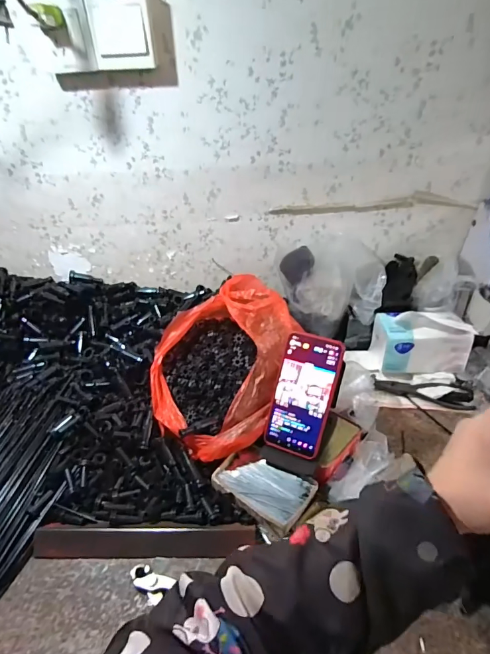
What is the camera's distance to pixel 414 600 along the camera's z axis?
0.836 ft

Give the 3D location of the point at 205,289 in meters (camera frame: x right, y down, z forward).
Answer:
(-0.088, -0.075, 0.880)

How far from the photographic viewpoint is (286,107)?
69.0cm

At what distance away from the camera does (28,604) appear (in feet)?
1.450

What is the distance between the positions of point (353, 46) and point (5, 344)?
80.1cm

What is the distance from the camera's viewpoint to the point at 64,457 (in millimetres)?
571

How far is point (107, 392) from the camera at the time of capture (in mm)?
647

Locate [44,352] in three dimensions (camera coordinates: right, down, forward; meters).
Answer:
(-0.407, 0.057, 0.786)

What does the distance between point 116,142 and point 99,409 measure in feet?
1.517

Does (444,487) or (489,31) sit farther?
(489,31)

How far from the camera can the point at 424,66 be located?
664 mm

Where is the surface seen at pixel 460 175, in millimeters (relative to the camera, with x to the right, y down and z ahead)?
(388, -265, 751)

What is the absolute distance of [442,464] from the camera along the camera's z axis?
0.933 ft

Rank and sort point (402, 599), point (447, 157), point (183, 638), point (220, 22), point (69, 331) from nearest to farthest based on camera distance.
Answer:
point (183, 638)
point (402, 599)
point (220, 22)
point (447, 157)
point (69, 331)

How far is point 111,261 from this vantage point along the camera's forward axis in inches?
34.10

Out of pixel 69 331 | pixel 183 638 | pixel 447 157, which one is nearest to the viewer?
pixel 183 638

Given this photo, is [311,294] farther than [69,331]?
No

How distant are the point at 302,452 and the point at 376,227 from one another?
0.492 meters

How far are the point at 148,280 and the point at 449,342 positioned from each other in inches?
24.25

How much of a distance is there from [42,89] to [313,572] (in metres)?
0.774

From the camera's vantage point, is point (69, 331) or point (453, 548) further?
point (69, 331)

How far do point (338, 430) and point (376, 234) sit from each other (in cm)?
42.7

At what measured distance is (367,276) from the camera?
0.752 m
